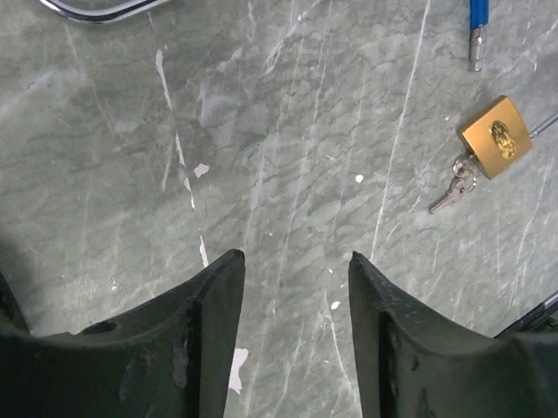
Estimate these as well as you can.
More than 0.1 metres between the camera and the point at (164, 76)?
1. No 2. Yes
2. Yes

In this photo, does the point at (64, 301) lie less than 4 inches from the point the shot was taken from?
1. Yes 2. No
2. No

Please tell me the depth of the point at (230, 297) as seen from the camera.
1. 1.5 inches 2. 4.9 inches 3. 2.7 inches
2. 4.9 inches

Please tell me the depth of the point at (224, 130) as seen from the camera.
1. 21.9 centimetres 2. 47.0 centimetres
1. 21.9 centimetres

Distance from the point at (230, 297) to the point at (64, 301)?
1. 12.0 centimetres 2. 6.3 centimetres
1. 12.0 centimetres

